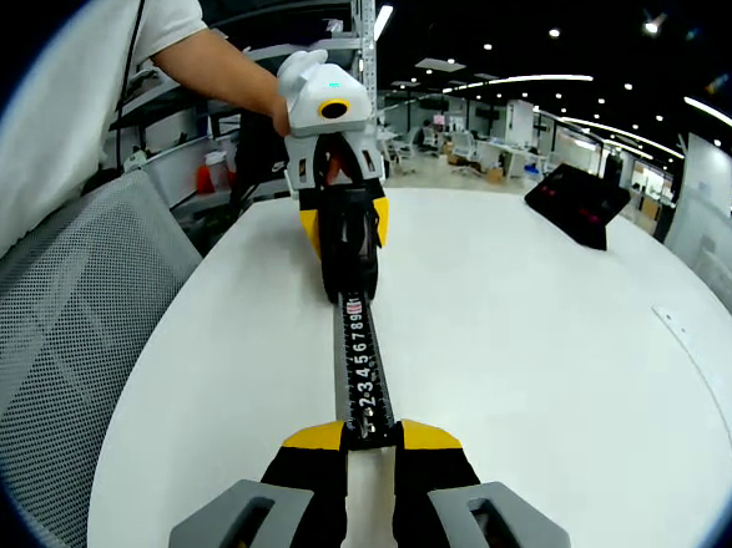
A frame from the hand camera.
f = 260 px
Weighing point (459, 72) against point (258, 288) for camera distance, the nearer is point (258, 288).
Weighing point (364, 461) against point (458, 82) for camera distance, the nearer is point (364, 461).
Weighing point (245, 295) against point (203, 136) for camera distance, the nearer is point (245, 295).
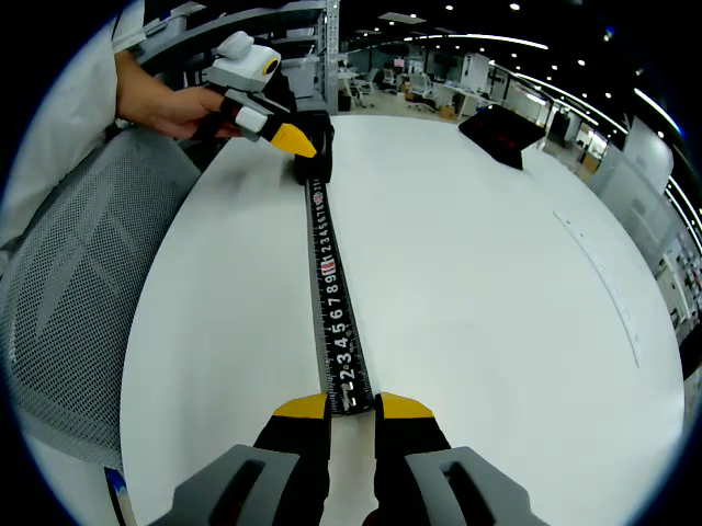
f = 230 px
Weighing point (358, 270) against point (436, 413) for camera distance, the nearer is point (436, 413).
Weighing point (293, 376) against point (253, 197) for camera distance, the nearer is point (293, 376).
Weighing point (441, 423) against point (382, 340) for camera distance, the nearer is point (441, 423).
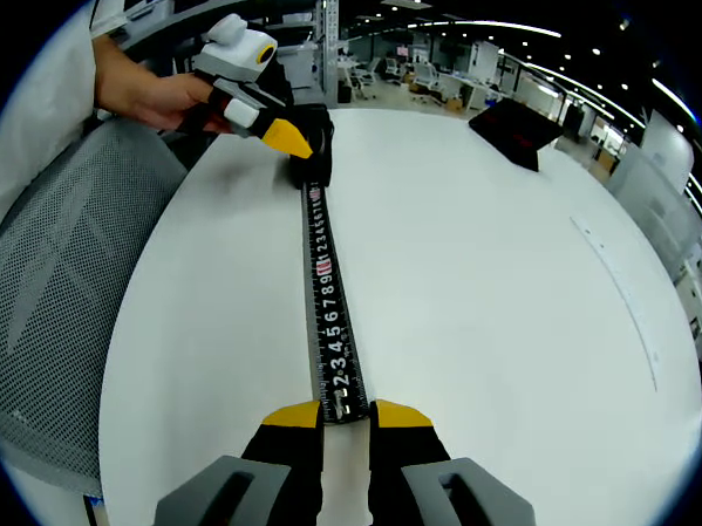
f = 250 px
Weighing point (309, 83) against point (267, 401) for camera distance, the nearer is point (267, 401).
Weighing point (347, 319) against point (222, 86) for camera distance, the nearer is point (347, 319).
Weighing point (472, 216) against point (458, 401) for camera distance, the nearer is point (458, 401).
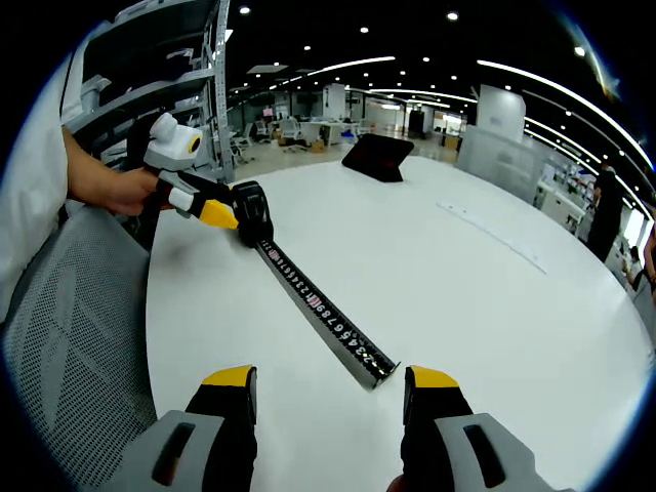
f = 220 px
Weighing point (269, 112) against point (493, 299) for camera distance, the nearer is point (493, 299).
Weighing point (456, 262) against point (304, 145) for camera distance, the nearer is point (456, 262).
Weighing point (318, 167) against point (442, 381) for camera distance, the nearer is point (442, 381).
